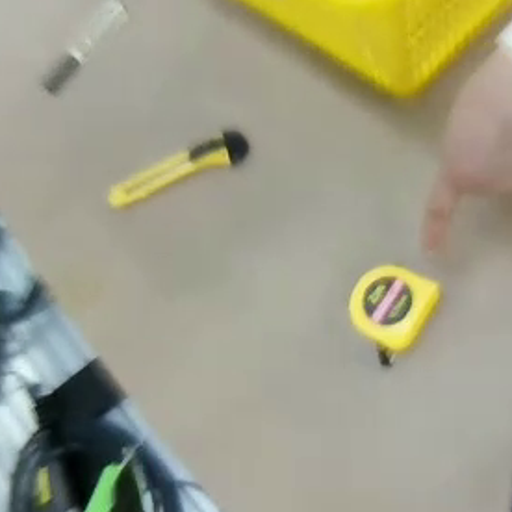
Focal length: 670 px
[request] If the photo were rotated a quarter turn clockwise, would the tape measure end up nearer the top or bottom?
[reply] bottom
[request] If this picture were projected onto a screen, which side would the tape measure be on for the audience in front: right or left?
[reply] right
